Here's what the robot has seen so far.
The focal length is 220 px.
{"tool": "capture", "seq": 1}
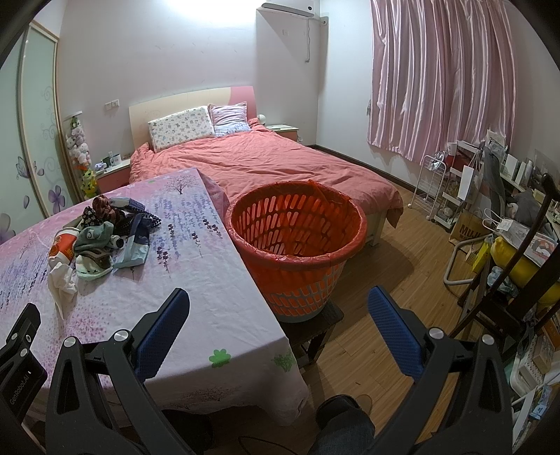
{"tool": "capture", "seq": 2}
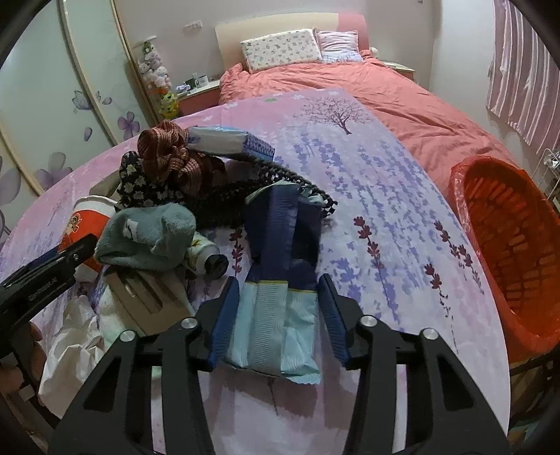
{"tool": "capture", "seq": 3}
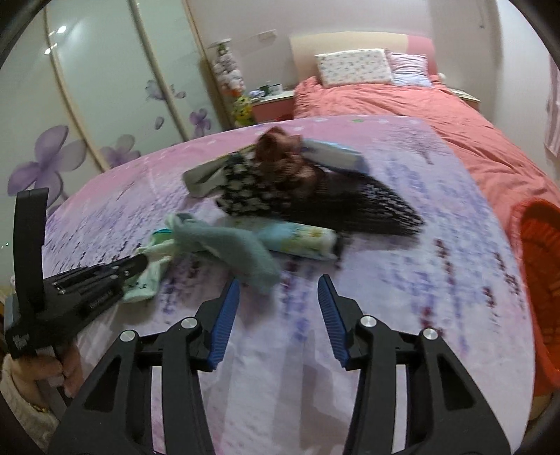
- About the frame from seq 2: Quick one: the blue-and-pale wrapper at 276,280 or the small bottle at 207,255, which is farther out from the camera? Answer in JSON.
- {"answer": "small bottle"}
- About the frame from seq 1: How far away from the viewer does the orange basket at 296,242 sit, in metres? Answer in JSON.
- {"answer_m": 0.60}
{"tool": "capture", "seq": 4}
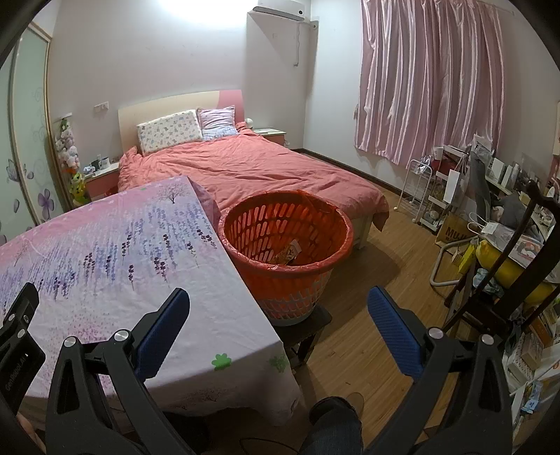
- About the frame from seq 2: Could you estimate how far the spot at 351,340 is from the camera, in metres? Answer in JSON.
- {"answer_m": 0.07}
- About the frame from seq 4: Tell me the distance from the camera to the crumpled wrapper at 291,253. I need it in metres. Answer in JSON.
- {"answer_m": 0.58}
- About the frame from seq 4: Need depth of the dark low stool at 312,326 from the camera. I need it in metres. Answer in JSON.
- {"answer_m": 0.52}
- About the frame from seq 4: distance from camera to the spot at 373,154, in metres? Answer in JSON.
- {"answer_m": 2.35}
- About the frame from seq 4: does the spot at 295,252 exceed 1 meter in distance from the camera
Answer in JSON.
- {"answer": false}
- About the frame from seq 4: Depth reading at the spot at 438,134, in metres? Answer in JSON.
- {"answer_m": 1.55}
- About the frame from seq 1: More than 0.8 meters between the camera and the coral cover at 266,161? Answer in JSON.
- {"answer": true}
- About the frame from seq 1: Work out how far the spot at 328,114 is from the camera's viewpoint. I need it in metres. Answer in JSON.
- {"answer_m": 2.80}
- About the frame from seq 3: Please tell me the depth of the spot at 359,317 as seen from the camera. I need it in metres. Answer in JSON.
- {"answer_m": 0.08}
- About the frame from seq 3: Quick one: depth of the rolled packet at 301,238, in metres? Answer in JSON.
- {"answer_m": 0.16}
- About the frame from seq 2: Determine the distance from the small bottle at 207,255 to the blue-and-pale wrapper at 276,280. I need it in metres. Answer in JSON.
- {"answer_m": 0.05}
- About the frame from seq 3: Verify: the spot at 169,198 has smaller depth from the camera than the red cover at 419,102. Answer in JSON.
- {"answer": true}
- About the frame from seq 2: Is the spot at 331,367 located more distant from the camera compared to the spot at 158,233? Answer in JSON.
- {"answer": false}
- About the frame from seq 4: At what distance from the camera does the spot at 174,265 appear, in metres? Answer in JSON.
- {"answer_m": 0.31}
